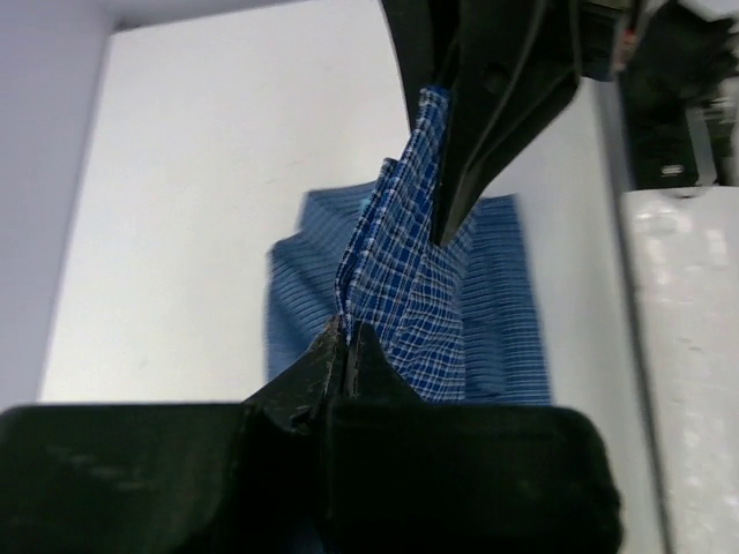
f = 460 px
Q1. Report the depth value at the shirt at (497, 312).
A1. 471 mm

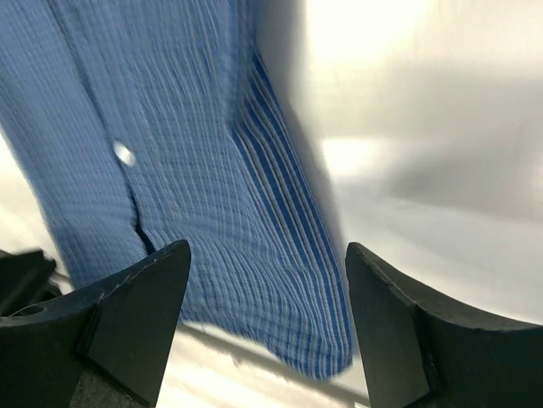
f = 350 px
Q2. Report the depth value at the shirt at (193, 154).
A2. 210 mm

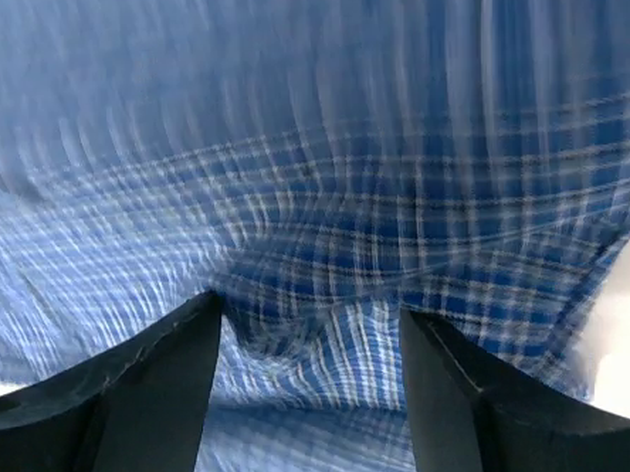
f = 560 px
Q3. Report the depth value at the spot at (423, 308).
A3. 137 mm

